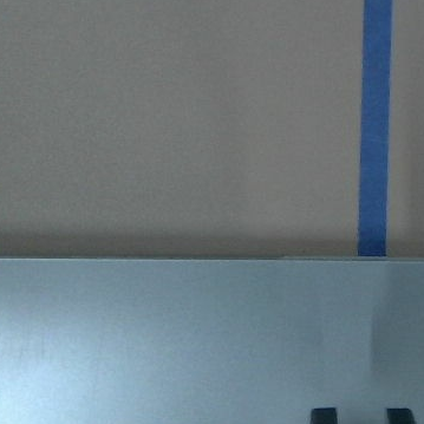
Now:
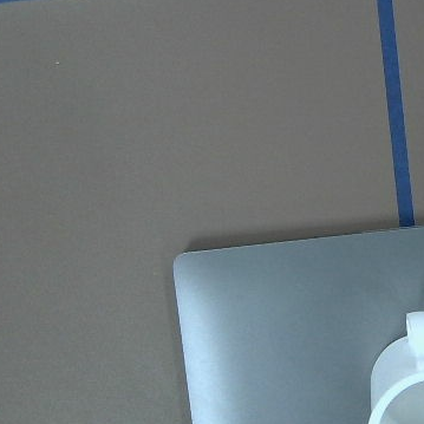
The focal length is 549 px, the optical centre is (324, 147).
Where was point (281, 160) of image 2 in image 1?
[149, 102]
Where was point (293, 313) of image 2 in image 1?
[133, 400]
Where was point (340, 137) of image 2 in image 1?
[267, 74]
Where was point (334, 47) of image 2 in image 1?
out of view
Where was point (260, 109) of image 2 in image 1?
[120, 0]
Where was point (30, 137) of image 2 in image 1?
out of view
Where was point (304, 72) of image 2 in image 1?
out of view
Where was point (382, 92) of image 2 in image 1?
out of view
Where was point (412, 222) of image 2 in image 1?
[382, 251]
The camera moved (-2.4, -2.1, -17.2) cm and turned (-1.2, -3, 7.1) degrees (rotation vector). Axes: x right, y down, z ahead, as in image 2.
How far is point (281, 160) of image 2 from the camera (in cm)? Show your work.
Same point in image 1: (149, 102)
Lens distortion: small
Corrected for the turn = (149, 102) rotated by (1.2, 3, -7.1) degrees = (175, 111)
Disparity in x = 175 - 281 = -106 px
Pixels from centre = 175 - 324 = -149 px
Depth = (focal length × move right - pixels from centre × move ahead) / disparity = (549 × (-2.4) - (-149) × (-17.2)) / (-106) = (-1317.6 - 2562.8) / (-106) = -3880.4 / (-106) = 36.6 cm
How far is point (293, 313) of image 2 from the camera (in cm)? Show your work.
Same point in image 1: (133, 400)
Lens distortion: small
Corrected for the turn = (133, 400) rotated by (1.2, 3, -7.1) degrees = (197, 402)
Disparity in x = 197 - 293 = -96 px
Pixels from centre = 197 - 324 = -127 px
Depth = (focal length × move right - pixels from centre × move ahead) / disparity = (549 × (-2.4) - (-127) × (-17.2)) / (-96) = (-1317.6 - 2184.4) / (-96) = -3502 / (-96) = 36.5 cm
